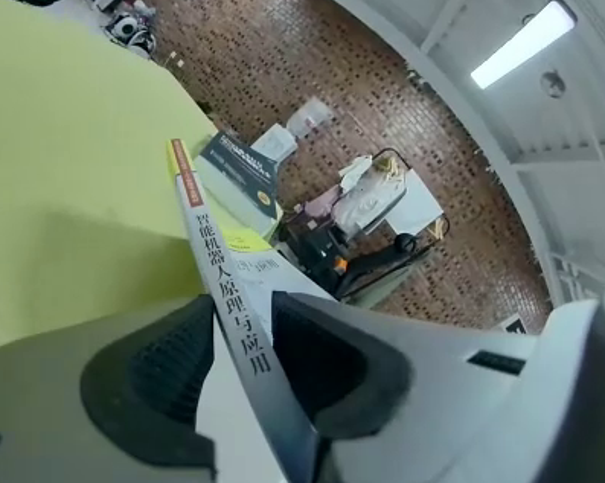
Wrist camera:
If you measured straight from pixel column 342, row 215 to pixel column 328, row 168 with a ruler, what would you get?
Answer:
They're about 68 cm apart.
I want to know how far pixel column 328, row 168 is from the camera.
Answer:
The depth is 257 cm.
Okay, pixel column 342, row 215 versus pixel column 224, row 150: which one's closer to the camera?
Answer:
It looks like pixel column 224, row 150 is nearer.
What's nearer the camera in this picture, pixel column 172, row 291 or pixel column 326, row 40?
Answer:
Pixel column 172, row 291, it seems.
Would you say pixel column 156, row 83 lies more than 20 cm from where the camera is? Return a boolean.
Answer:
True
